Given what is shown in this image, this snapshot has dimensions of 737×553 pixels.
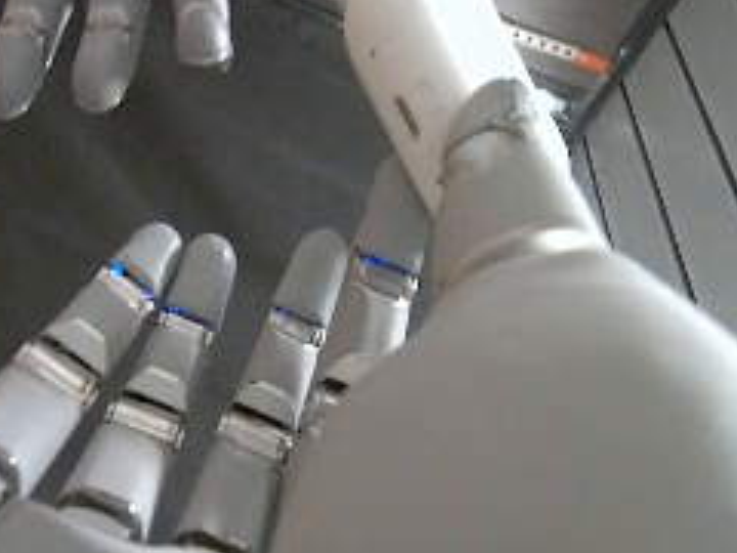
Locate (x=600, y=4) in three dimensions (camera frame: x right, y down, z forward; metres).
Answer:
(0.620, -0.678, 2.173)

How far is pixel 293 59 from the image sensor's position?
1.034 m

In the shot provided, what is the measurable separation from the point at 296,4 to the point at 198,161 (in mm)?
435

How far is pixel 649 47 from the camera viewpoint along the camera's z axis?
7.396 feet

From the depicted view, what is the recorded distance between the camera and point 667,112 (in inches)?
83.09

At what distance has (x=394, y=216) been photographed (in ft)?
0.481

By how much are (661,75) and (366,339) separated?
88.45 inches

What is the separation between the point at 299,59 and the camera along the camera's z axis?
3.415 ft

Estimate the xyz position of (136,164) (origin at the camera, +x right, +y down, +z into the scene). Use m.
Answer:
(-0.262, -0.113, 0.756)

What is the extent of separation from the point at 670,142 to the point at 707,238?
0.319m

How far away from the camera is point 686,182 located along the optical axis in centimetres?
196.9

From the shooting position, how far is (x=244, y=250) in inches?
29.48

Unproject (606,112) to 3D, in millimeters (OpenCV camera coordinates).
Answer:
(718, -451, 2387)

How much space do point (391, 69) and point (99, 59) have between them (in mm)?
116

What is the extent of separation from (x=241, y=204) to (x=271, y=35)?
0.355 metres

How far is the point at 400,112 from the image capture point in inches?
5.26

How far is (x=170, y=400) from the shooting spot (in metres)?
0.131
